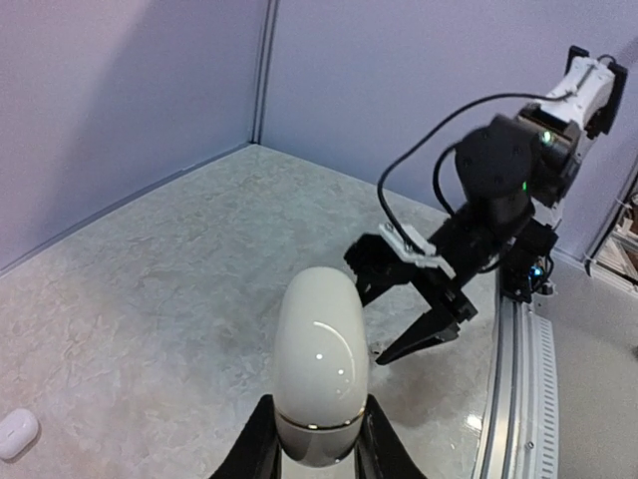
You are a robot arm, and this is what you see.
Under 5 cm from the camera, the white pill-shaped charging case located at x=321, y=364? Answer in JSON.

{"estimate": false}

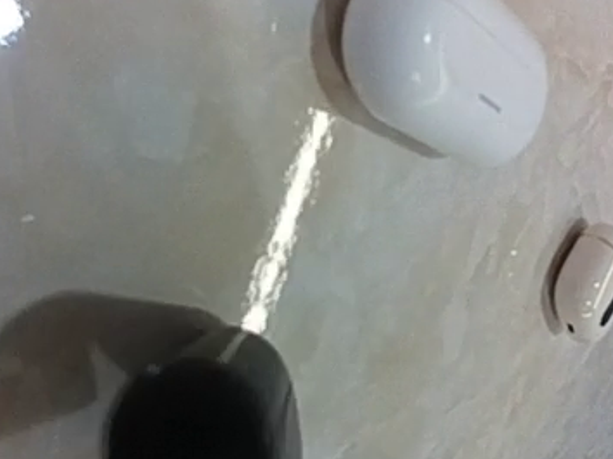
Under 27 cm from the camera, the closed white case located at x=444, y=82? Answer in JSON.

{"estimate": true}

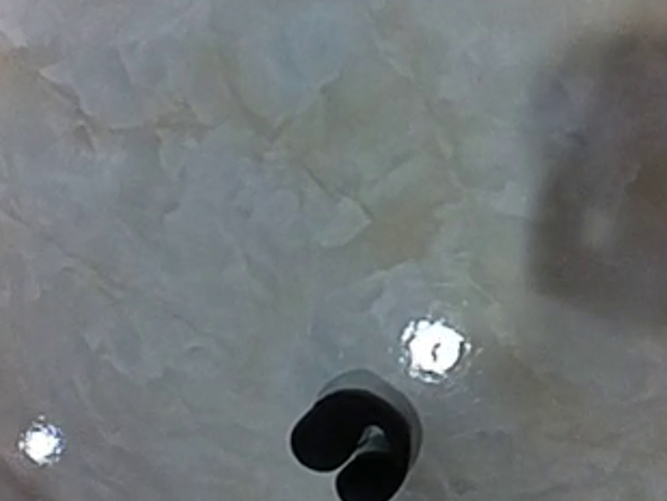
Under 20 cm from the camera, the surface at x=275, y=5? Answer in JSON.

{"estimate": true}

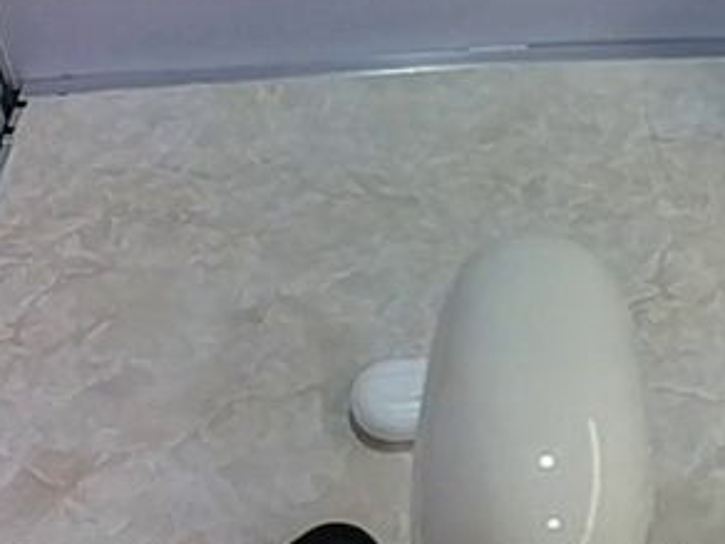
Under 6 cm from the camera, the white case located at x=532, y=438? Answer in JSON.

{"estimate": false}

